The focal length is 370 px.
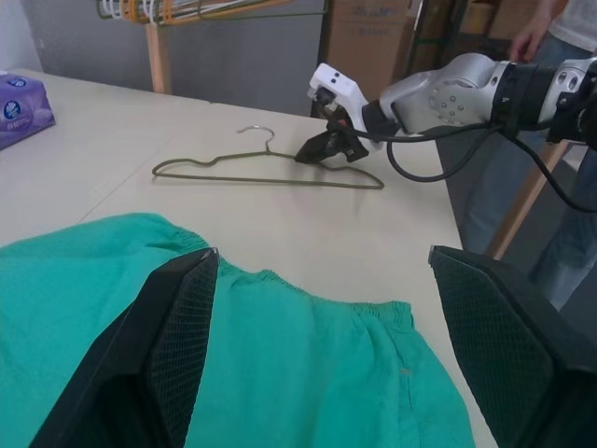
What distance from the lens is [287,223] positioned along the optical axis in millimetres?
393

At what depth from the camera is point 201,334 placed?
8.7 cm

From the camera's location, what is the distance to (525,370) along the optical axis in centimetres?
6.4

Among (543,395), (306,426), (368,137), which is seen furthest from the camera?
(368,137)

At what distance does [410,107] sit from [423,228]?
0.13 metres

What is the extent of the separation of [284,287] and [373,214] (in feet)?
0.56

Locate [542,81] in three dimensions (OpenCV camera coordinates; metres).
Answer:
(0.205, -0.122, 0.307)

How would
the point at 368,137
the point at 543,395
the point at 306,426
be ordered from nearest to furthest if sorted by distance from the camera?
the point at 543,395 → the point at 306,426 → the point at 368,137

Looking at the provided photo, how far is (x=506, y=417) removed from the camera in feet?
0.23

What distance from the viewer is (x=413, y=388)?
0.23 meters

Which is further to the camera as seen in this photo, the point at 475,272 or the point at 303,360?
the point at 303,360

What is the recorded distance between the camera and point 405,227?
404 millimetres

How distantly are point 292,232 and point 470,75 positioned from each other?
22.1 cm

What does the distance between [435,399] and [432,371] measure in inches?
0.84

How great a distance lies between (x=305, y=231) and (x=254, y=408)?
20.2cm

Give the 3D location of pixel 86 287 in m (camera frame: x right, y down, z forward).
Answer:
(-0.150, 0.043, 0.260)

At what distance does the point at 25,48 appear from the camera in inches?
28.98

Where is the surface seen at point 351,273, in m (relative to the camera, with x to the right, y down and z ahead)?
(0.048, 0.042, 0.338)

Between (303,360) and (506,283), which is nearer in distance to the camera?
(506,283)

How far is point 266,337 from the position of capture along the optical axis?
0.25m

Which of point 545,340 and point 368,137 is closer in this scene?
point 545,340

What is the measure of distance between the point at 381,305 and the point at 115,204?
29.4 centimetres

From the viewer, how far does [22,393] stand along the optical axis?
0.20m
